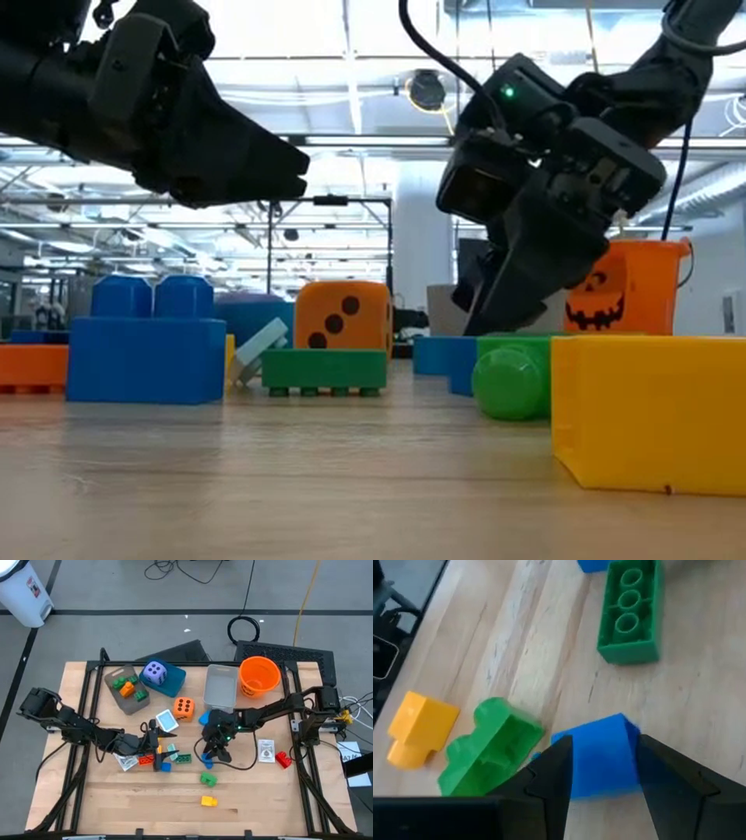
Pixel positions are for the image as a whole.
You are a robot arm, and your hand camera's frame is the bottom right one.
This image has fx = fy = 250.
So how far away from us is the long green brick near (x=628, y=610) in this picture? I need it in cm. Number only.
14.0
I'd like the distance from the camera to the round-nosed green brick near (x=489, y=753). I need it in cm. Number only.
14.9
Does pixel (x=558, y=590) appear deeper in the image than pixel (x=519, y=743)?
Yes.
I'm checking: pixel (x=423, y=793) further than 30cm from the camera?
No.
